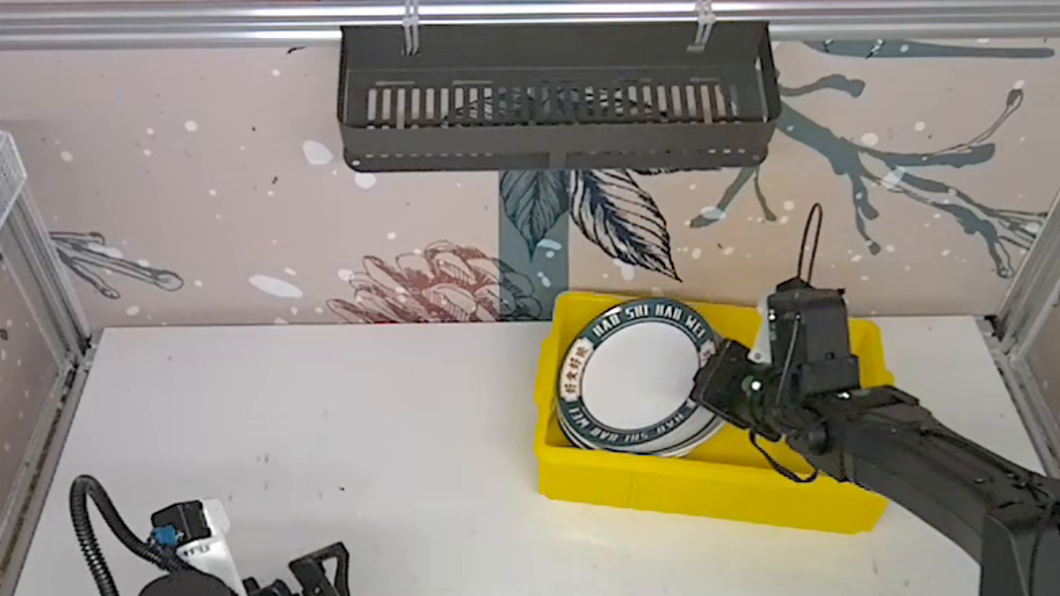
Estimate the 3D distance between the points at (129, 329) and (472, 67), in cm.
59.7
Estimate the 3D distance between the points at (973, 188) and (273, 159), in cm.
80.5
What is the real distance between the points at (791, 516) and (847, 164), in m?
0.41
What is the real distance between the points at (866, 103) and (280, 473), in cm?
76.0
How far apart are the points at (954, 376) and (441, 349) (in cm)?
63.9
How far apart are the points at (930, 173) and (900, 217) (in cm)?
6.7
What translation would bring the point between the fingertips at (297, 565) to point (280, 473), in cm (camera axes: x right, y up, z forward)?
-7.5, 6.1, 27.8
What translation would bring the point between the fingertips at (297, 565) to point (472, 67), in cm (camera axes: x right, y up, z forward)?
14.5, 46.2, 12.2
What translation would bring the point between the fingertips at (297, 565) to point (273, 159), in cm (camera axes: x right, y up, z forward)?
-8.4, 41.5, 28.3
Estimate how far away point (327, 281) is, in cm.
124.3
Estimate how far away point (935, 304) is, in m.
1.28
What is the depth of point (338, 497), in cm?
108.7
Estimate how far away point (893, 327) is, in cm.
125.0
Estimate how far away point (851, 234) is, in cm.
119.7
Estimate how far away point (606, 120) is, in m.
1.09
